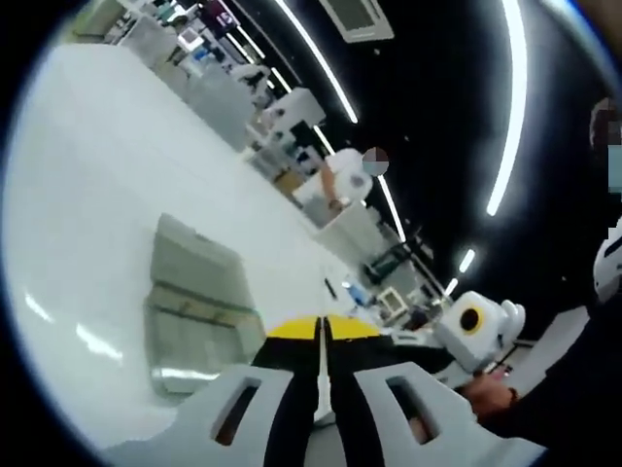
**Which of these two is further from the camera: the surface at (327, 235), the surface at (233, 322)? Tell me briefly.**
The surface at (327, 235) is further away.

**Which of these two is further from the camera: the surface at (332, 254), the surface at (298, 337)? Tell me briefly.**
The surface at (332, 254) is further away.

**Which of these two is further from the camera: the surface at (311, 120), the surface at (351, 156)? Tell me briefly.**
The surface at (311, 120) is further away.

**how far away is the surface at (163, 288) from the camera in this shot
Tell me briefly.**
Maybe 0.17 meters.

